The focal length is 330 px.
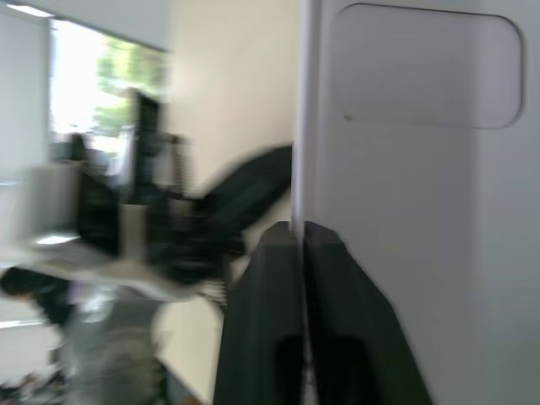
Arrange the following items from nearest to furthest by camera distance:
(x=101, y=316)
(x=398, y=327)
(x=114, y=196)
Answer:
1. (x=398, y=327)
2. (x=114, y=196)
3. (x=101, y=316)

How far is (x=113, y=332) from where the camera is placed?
8.97 inches

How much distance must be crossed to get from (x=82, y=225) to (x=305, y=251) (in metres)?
0.095

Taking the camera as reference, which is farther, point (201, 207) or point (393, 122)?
point (201, 207)

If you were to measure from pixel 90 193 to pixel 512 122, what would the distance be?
6.31 inches

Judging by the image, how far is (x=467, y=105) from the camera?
111 mm

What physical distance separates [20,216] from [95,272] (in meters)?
0.043

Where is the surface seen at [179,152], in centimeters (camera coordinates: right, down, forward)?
(-4.6, -2.7, 17.9)

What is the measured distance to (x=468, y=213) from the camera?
0.348ft

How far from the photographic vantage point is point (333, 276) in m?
0.068

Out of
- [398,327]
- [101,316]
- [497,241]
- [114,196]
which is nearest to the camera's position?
[398,327]

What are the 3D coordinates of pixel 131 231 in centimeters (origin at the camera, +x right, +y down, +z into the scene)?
(-6.3, 1.4, 15.5)

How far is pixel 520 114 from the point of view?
11.3 centimetres

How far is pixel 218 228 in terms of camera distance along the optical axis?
168mm

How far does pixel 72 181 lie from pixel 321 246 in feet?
0.351

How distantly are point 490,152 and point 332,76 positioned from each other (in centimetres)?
5.9

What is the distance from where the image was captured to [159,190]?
0.537ft

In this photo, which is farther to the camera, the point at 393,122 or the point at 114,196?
the point at 114,196

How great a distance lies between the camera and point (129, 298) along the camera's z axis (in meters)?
0.221

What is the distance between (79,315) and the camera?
24.0 centimetres

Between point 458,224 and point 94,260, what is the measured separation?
0.142m

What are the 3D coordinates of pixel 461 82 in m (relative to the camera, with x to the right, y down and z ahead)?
(0.066, -0.041, 0.112)

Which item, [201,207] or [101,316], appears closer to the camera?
[201,207]
